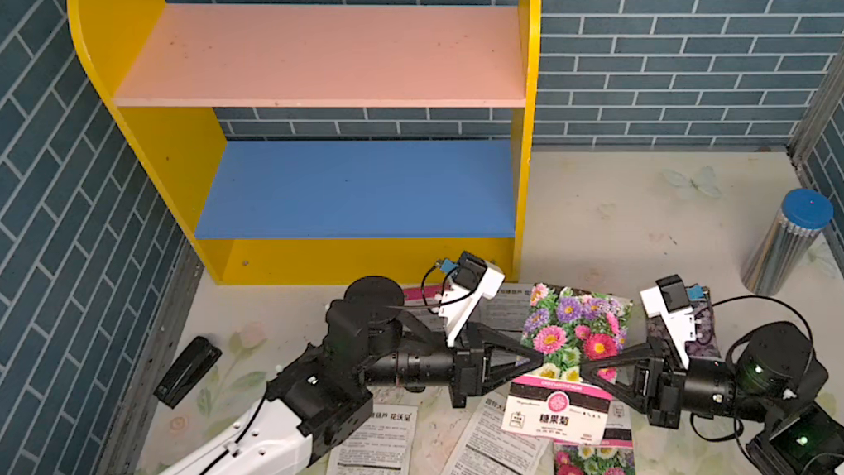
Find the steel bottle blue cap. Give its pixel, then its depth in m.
(790, 233), 0.901 m
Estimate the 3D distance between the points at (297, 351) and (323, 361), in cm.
37.8
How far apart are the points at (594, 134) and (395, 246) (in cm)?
47.1
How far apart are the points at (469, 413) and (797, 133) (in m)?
0.873
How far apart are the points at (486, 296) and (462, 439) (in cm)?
33.9
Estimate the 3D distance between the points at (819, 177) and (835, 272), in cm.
24.2
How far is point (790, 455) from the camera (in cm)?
58.1
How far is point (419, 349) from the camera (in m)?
0.617
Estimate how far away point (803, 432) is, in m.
0.599
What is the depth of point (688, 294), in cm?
63.9
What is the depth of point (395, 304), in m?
0.571
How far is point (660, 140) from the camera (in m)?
1.270
